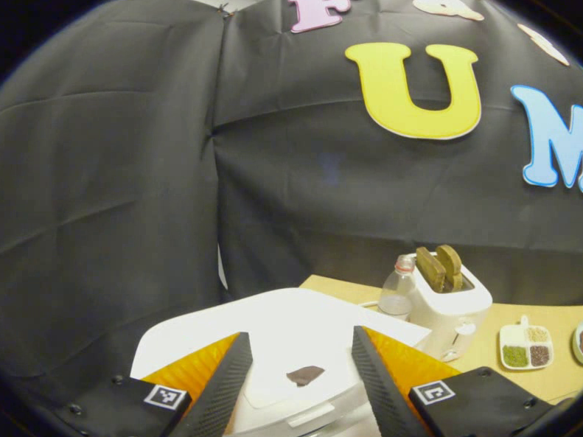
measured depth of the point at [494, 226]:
14.1 inches
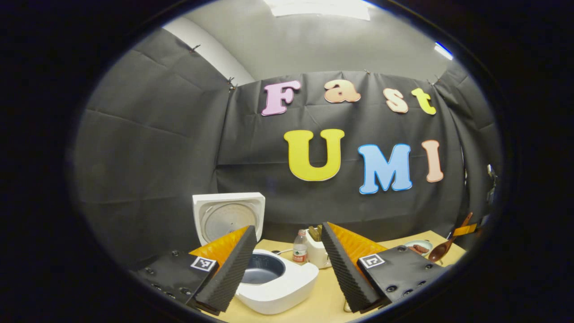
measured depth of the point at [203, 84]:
32.4 inches
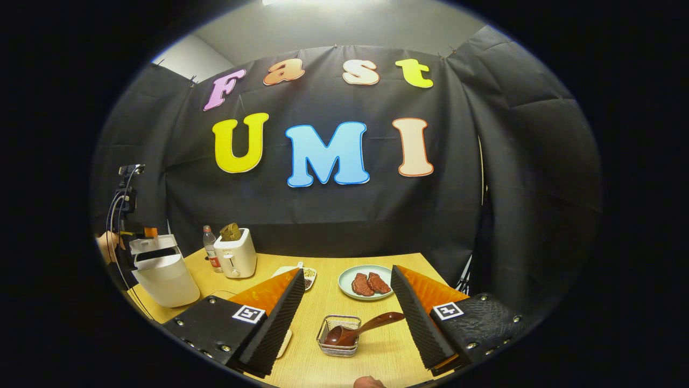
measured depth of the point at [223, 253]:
18.9 inches
